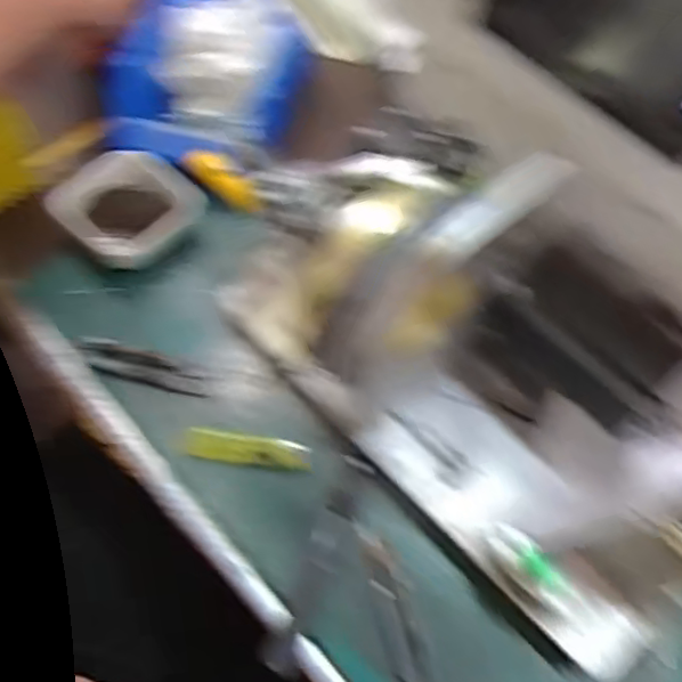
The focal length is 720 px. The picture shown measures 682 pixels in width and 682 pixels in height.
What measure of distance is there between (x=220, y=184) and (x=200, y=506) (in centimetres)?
21.2

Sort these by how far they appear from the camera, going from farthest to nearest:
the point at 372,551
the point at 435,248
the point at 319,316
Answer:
1. the point at 372,551
2. the point at 319,316
3. the point at 435,248

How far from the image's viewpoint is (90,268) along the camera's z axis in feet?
1.779

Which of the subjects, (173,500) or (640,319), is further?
(173,500)

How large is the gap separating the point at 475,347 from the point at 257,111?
267 millimetres

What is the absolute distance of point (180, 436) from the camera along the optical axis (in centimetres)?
48.8

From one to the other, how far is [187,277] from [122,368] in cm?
9.6

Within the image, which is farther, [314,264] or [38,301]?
[38,301]

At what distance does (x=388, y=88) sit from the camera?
1.807 ft

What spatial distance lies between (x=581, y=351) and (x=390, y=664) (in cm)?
22.0

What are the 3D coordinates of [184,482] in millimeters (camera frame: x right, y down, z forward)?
(-105, 95, 483)

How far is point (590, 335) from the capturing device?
421 millimetres

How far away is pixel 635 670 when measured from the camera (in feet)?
1.394

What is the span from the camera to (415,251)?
0.327 metres

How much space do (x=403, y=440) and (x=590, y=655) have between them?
0.548 feet

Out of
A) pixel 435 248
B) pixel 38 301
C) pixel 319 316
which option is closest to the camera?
pixel 435 248

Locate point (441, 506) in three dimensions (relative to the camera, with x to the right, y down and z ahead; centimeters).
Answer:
(6.6, 10.9, 47.2)

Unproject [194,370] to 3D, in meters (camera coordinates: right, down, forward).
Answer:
(-0.105, 0.021, 0.513)

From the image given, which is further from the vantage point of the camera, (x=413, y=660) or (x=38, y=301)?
(x=38, y=301)

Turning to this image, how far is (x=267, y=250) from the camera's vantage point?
0.534m

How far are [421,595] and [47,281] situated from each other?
1.157 ft

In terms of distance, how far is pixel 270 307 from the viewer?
490 mm

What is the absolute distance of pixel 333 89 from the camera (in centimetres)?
55.6
